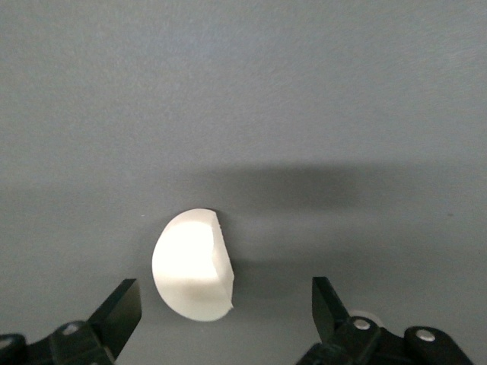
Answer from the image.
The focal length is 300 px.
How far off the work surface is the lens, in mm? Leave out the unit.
187
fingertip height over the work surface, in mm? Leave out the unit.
40
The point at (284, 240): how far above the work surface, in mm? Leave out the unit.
0
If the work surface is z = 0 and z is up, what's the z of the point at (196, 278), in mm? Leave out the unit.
35
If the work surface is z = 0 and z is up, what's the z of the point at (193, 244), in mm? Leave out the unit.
28
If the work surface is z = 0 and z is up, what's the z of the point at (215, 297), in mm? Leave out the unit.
35
